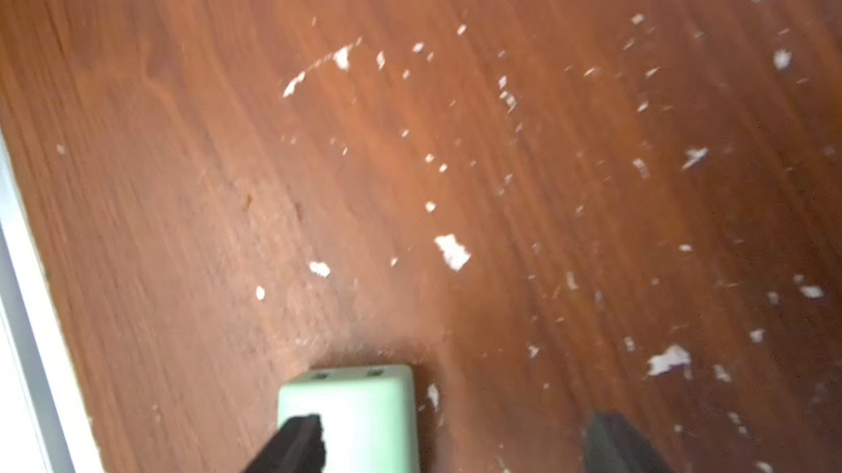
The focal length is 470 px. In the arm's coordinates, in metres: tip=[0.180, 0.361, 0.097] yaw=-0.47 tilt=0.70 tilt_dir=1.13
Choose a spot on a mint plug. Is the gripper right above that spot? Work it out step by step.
Mint plug: at (366, 436)
Going straight down, the gripper lands at: (448, 381)
Error right in the image ~ -0.025 m
Error up in the image ~ -0.011 m
Image right, in the arm's axes = (cos(yaw), sin(yaw)) = (cos(-0.47), sin(-0.47)) = (0.892, -0.453)
Image up, in the arm's axes = (-sin(yaw), cos(yaw)) = (0.453, 0.892)
Move = error right * image right + error up * image up = -0.025 * (0.892, -0.453) + (-0.011) * (0.453, 0.892) = (-0.027, 0.002) m
Goal = tip + move = (0.180, 0.361) + (-0.027, 0.002) = (0.153, 0.363) m
Distance to move = sqrt((-0.027)**2 + 0.002**2) = 0.027 m
Lined up (within 0.02 m)? 0.027 >= 0.02, so no
